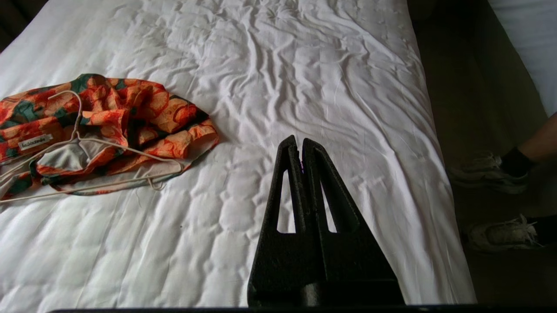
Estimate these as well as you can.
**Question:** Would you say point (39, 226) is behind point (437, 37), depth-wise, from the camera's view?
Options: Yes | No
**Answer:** No

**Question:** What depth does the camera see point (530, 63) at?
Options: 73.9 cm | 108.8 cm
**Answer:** 108.8 cm

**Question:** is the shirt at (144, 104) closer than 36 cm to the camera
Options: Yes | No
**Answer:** No

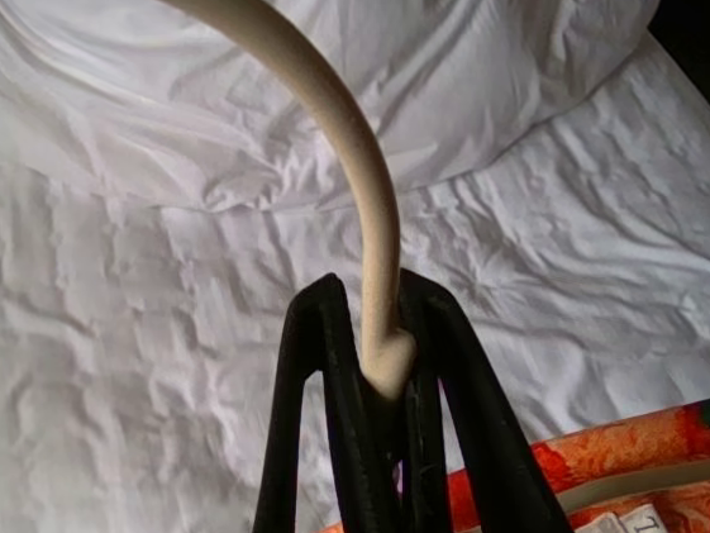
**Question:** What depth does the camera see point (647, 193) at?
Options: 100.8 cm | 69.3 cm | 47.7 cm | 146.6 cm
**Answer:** 100.8 cm

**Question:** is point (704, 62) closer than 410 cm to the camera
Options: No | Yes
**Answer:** Yes

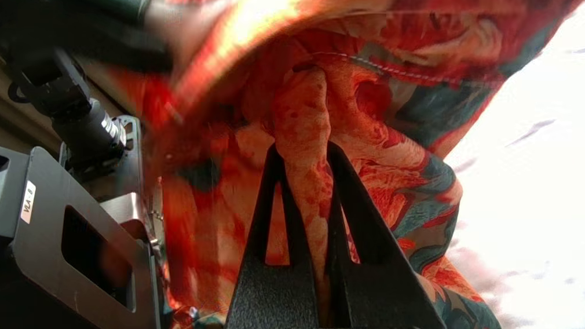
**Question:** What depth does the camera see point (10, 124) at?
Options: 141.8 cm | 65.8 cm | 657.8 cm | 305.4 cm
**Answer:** 141.8 cm

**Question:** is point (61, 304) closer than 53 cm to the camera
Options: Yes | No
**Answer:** Yes

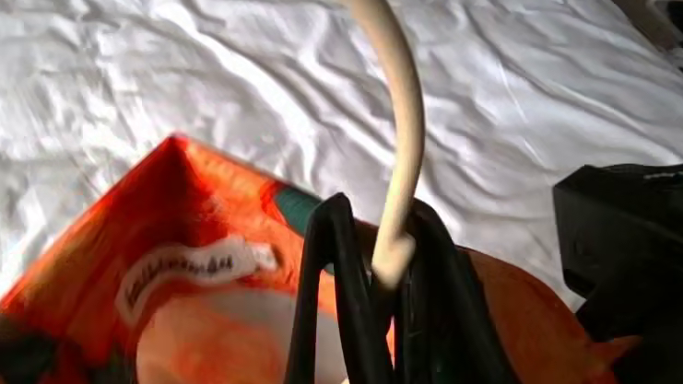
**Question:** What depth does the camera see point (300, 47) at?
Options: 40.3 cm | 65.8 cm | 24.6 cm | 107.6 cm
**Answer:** 65.8 cm

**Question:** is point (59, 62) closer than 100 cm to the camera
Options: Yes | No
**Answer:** Yes

